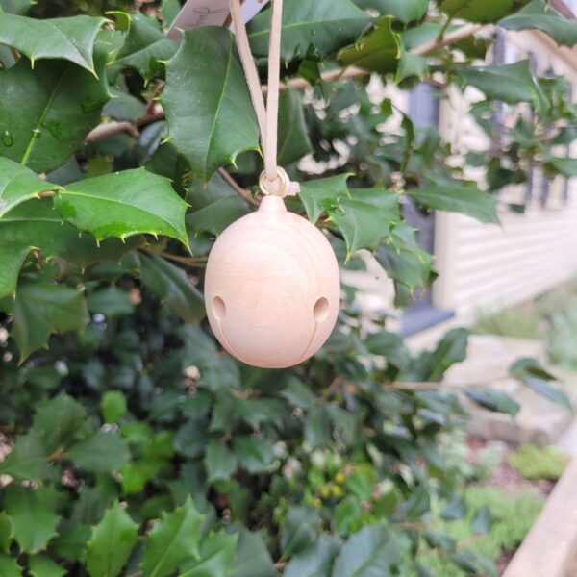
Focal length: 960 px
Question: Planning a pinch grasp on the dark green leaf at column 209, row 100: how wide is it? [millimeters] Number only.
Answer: 32

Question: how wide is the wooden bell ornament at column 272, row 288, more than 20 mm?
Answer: Yes.

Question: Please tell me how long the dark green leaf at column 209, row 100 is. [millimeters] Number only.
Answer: 55

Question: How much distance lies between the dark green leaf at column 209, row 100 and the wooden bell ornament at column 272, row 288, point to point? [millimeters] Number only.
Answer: 76

